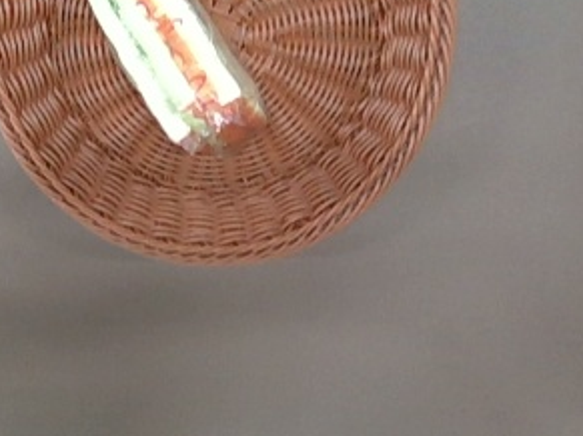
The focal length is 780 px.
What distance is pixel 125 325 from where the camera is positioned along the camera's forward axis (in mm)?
590

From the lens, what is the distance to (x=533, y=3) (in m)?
0.543

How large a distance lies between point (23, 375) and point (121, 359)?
8.1cm

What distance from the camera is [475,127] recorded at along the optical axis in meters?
0.565

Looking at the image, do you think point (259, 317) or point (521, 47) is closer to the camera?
point (521, 47)

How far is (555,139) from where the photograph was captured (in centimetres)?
57.2

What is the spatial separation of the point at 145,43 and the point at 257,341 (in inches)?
10.22

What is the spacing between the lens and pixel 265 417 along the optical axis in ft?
2.044

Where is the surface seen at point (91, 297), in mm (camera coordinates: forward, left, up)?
(581, 154, -61)

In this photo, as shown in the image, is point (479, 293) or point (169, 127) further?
point (479, 293)

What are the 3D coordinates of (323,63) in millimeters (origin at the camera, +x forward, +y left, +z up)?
(529, -20, 102)

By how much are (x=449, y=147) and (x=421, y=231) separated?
0.211ft

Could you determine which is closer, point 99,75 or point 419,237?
point 99,75

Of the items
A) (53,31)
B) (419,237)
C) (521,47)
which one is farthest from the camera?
(419,237)

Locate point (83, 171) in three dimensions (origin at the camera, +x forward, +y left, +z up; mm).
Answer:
(520, 142, 32)

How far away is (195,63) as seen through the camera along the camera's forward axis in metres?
0.426

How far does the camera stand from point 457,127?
56.4cm

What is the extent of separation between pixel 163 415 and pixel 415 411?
204mm

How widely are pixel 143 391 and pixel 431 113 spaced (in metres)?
0.308

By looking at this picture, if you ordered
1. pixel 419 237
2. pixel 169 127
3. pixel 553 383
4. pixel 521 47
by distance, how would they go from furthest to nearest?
pixel 553 383 > pixel 419 237 > pixel 521 47 > pixel 169 127

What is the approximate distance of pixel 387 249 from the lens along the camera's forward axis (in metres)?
0.587

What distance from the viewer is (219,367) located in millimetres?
606

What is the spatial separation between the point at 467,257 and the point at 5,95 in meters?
0.348
